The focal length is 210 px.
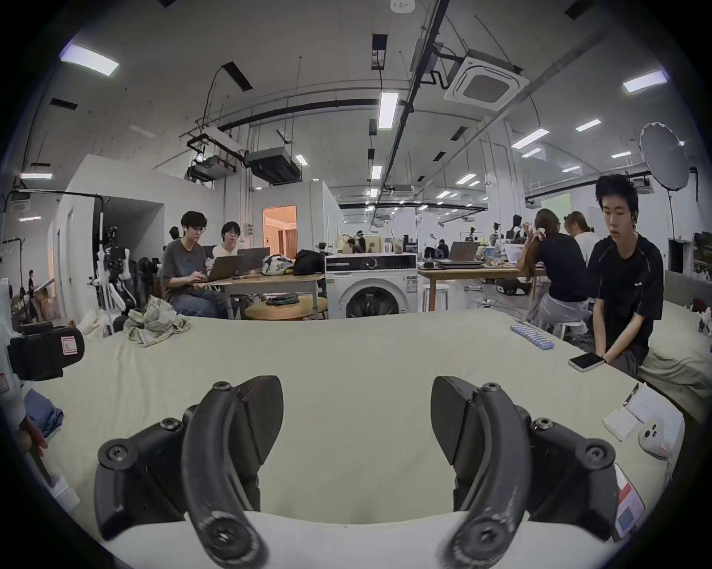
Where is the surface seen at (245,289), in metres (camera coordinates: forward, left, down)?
(1.452, 0.834, 0.038)

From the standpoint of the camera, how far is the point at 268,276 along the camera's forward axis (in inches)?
54.85

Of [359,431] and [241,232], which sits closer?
[359,431]

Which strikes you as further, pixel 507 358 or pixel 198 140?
pixel 198 140

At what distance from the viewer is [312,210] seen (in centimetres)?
580.5

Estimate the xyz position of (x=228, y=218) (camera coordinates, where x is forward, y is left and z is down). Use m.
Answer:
(5.092, 3.606, -1.885)

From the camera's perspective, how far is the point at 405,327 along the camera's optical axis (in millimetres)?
809

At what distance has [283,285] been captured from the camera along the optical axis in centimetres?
139.0

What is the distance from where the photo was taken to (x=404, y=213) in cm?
759.2

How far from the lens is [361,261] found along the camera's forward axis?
1.265 meters

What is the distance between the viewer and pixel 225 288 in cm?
149.2

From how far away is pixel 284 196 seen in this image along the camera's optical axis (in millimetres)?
5660

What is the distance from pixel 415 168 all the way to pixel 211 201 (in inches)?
291.47

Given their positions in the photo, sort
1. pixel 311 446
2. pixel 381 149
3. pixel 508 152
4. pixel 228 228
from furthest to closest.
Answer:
pixel 381 149 → pixel 508 152 → pixel 228 228 → pixel 311 446

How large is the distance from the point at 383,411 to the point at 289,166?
5.872 metres

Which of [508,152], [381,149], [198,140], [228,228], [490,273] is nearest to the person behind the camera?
[490,273]

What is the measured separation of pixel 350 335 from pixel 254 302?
1514 millimetres

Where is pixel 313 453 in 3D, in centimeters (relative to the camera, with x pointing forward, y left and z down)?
(25.7, 6.6, 26.4)

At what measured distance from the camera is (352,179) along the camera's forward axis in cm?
748.3

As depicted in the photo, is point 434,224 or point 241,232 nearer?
point 241,232

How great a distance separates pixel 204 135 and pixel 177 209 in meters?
1.809

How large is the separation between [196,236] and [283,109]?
10.386 feet

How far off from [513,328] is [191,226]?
2155mm
